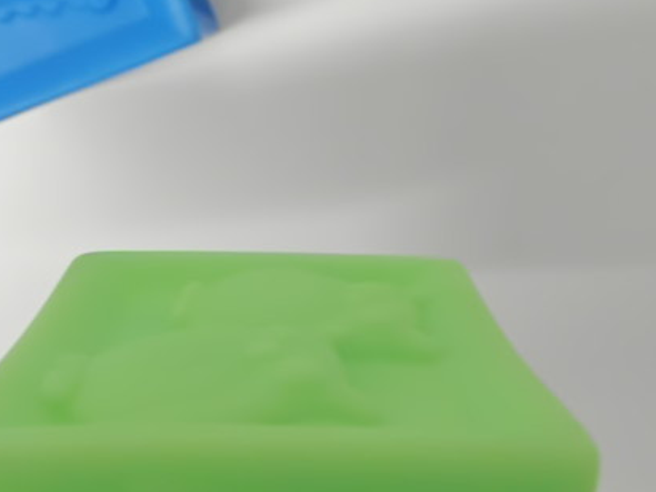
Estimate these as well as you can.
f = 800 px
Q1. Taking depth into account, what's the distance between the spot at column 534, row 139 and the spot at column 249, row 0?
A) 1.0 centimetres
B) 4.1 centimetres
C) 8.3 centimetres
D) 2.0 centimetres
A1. C)

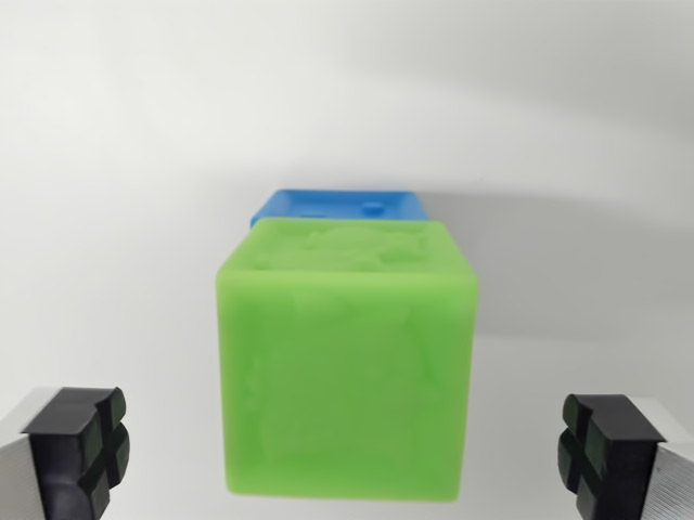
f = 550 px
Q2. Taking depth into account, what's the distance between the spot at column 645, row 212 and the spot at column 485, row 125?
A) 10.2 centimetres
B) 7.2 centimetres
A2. B)

